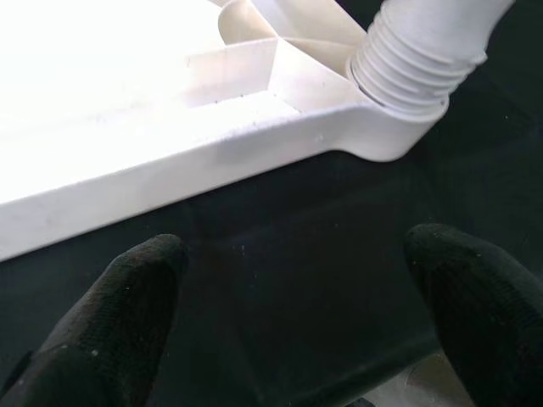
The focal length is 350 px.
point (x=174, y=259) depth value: 3.5 inches
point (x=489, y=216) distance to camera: 8.9 inches
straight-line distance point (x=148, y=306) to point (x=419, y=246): 2.7 inches
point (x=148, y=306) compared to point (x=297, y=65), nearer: point (x=148, y=306)
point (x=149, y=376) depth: 2.8 inches
